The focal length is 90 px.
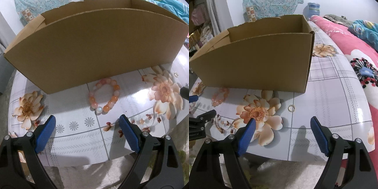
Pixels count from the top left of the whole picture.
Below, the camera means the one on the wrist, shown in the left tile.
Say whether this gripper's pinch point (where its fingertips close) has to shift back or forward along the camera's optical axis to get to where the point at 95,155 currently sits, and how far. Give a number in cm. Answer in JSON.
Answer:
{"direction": "back", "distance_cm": 2.6}

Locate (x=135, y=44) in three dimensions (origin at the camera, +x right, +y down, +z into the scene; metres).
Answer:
(0.051, -0.060, 0.089)

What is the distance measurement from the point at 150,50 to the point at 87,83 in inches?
4.61

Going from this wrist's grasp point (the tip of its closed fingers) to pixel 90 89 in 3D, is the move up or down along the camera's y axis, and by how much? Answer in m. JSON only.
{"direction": "up", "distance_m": 0.040}

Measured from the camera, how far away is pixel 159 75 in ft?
0.460

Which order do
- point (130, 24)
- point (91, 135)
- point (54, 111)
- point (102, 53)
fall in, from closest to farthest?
point (130, 24), point (102, 53), point (91, 135), point (54, 111)

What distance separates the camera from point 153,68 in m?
0.148

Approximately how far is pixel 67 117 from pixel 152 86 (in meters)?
0.156

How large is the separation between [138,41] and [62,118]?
0.155m

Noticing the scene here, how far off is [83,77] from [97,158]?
0.403 feet

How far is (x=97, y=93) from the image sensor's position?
0.143m

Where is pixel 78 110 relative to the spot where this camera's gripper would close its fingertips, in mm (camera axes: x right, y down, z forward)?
(-15, -7, 5)

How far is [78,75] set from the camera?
0.412 ft

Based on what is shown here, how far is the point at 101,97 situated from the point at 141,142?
9.0cm

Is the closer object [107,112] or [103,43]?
[103,43]

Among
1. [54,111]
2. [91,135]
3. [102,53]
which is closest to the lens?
[102,53]

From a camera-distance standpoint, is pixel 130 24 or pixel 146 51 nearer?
pixel 130 24

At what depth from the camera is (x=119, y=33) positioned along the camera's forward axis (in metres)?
0.071

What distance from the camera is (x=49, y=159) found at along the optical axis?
0.345 feet

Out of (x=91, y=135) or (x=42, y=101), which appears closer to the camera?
(x=91, y=135)

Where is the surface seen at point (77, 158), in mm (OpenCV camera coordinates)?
(-24, 95, 106)

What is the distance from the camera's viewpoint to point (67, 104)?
142mm

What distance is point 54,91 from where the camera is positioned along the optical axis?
0.150 metres

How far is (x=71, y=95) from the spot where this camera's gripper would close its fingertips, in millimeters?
46

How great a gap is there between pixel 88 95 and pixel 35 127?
11.6 cm

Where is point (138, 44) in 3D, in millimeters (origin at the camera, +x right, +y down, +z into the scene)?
(57, -62, 89)

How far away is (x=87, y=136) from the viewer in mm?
118
